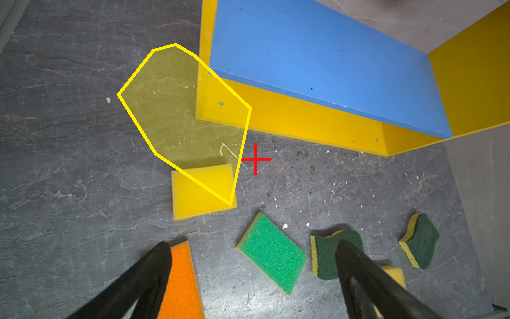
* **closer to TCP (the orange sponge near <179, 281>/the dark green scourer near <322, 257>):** orange sponge
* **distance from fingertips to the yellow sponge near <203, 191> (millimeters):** 210
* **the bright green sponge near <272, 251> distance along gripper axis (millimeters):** 140
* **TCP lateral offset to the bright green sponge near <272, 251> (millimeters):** right by 33
